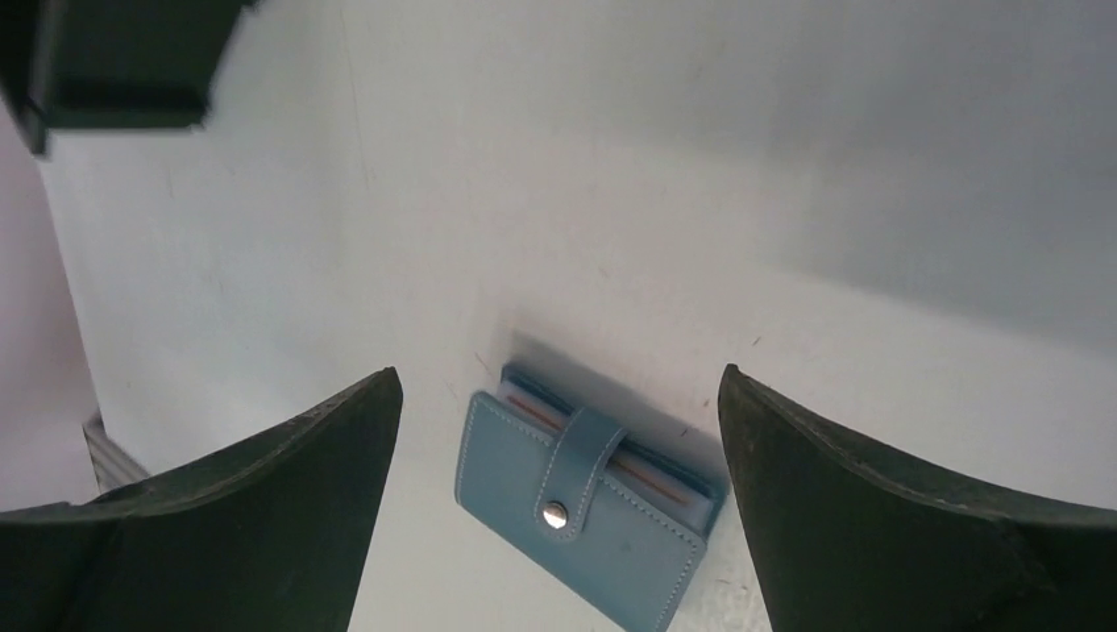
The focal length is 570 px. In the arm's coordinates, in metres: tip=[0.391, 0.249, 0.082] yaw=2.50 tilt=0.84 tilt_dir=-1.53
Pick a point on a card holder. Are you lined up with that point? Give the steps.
Card holder: pixel (536, 487)
Spot straight below the gripper: (663, 322)
Gap right in the picture ≈ -0.038 m
Gap up in the picture ≈ -0.067 m
Picture right, in the arm's axes = (cos(yaw), sin(yaw)) = (cos(2.50), sin(2.50)) = (-0.801, 0.598)
Picture up, in the arm's axes = (-sin(yaw), cos(yaw)) = (-0.598, -0.801)
Move = gap right × picture right + gap up × picture up = -0.038 × (-0.801, 0.598) + (-0.067) × (-0.598, -0.801) = (0.071, 0.031) m
Target = tip + move = (0.391, 0.249) + (0.071, 0.031) = (0.462, 0.280) m
Length of the move = √(0.071² + 0.031²) = 0.077 m
Lined up (within 0.02 m)? 0.077 ≥ 0.02, so no
